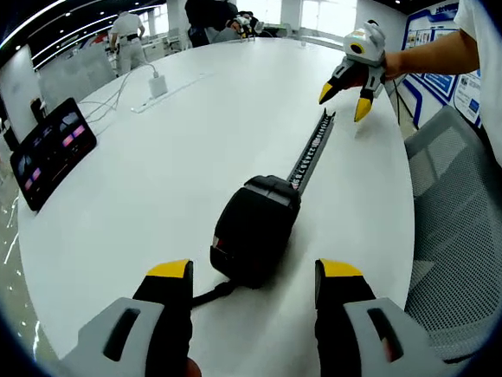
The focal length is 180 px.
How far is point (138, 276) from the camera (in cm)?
13.6
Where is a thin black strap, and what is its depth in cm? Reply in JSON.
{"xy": [224, 288], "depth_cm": 13.8}
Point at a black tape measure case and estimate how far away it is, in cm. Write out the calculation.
Position in the image: (259, 216)
Edge pixels: (222, 212), (286, 244)
Span in pixels = √((286 − 222)² + (244 − 212)²) = 72 px
True span ≈ 4.3 cm
Depth = focal length × true span ÷ span in pixels = 180 × 4.3 ÷ 72 = 10.8 cm
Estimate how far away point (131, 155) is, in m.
0.25
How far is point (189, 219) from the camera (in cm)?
18.7
